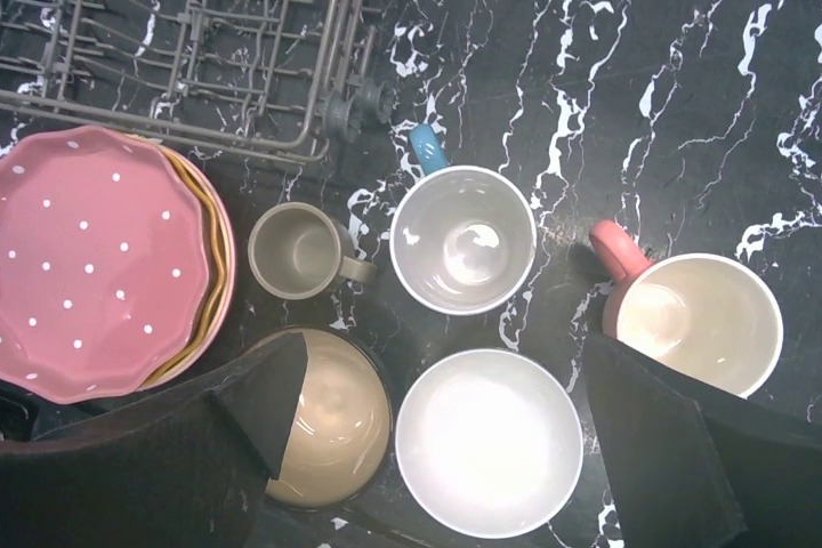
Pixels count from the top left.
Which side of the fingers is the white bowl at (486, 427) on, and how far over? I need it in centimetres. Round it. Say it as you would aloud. Right: three centimetres
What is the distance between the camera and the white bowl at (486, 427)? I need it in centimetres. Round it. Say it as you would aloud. Thirty-one centimetres
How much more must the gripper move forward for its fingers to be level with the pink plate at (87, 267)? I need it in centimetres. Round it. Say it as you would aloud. Sixteen centimetres
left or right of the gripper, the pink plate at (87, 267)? Left
